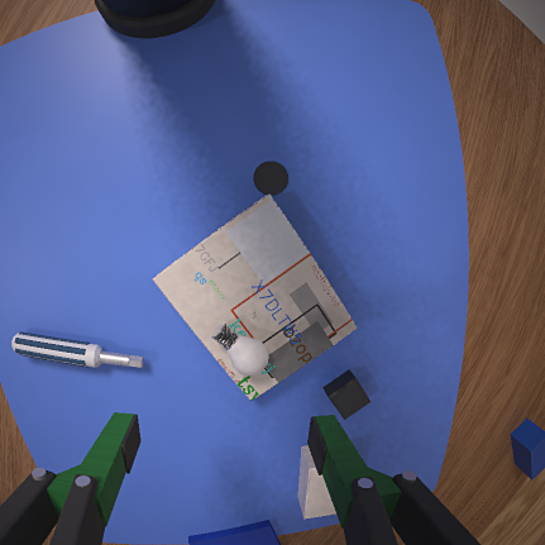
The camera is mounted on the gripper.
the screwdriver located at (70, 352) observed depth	0.200 metres
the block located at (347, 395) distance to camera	0.234 metres
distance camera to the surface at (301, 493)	0.249 metres
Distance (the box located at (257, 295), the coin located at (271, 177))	0.077 metres
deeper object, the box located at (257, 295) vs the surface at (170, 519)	The surface at (170, 519)
